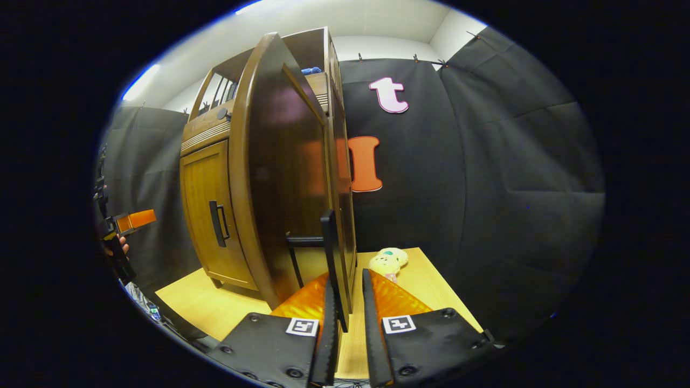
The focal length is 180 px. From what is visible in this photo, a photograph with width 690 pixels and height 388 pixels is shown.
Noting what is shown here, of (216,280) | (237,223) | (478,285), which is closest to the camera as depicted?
(237,223)

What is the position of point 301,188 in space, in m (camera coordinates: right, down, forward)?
(-0.053, -0.013, 0.196)

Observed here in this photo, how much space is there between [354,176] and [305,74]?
21.99 inches

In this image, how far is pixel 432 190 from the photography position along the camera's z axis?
71.8cm

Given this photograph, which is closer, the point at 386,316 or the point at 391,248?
the point at 386,316

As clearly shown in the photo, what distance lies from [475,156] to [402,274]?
25.51 inches

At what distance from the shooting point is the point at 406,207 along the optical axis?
765 millimetres

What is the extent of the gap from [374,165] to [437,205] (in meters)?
0.364

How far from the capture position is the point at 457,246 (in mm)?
716

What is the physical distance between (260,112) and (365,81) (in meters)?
0.835

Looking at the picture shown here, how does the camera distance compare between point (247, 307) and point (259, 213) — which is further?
point (247, 307)

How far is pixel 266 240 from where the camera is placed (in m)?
0.116

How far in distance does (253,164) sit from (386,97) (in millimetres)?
813

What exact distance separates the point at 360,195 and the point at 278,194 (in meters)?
0.666

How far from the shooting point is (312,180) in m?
0.242

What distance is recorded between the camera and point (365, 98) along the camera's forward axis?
2.282 ft

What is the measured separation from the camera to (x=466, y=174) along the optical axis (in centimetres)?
64.9

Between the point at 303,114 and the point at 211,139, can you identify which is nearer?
the point at 303,114

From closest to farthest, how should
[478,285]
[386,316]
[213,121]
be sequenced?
[386,316] → [213,121] → [478,285]

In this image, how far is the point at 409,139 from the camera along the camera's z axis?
700mm

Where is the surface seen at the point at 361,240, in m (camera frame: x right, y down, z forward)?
(0.076, 0.241, 0.842)

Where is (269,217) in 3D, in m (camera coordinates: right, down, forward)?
(-0.060, 0.018, 0.126)

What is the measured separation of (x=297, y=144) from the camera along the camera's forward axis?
7.33 inches
